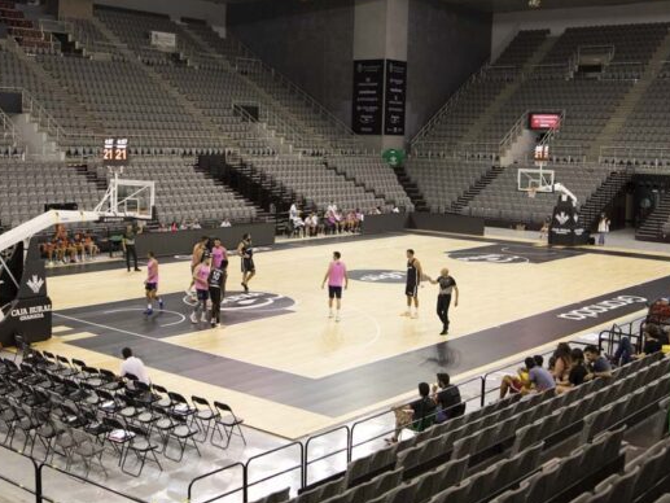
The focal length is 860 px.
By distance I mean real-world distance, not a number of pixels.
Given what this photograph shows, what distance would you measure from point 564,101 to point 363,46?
9.39 m

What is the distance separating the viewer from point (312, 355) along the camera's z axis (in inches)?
563

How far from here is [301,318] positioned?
677 inches

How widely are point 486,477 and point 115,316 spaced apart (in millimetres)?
11340

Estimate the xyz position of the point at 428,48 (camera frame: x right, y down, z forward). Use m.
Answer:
(4.30, -9.45, 40.31)

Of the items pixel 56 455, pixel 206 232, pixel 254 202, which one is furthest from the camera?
pixel 254 202

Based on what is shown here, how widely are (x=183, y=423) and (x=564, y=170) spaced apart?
29514 millimetres

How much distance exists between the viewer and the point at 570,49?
4205 centimetres

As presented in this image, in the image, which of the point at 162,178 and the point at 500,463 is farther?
the point at 162,178

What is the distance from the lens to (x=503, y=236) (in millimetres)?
32948

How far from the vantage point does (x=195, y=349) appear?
14476 millimetres

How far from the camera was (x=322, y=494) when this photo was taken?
7.19m

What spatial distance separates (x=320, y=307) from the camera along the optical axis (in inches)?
721

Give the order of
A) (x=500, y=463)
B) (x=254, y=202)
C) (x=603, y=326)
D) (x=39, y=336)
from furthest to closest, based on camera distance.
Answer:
(x=254, y=202), (x=603, y=326), (x=39, y=336), (x=500, y=463)

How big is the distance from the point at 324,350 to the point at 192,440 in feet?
16.3

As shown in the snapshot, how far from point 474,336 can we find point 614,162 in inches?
881

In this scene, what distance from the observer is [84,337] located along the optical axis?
1493cm

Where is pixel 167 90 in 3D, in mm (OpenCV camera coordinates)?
(-6897, -6661, 34831)

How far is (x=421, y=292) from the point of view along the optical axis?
66.8 ft

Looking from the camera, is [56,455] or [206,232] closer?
[56,455]

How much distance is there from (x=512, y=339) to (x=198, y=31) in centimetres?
2914

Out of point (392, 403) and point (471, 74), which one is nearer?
point (392, 403)

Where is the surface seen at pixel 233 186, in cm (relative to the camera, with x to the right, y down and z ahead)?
(-383, -248, 3234)
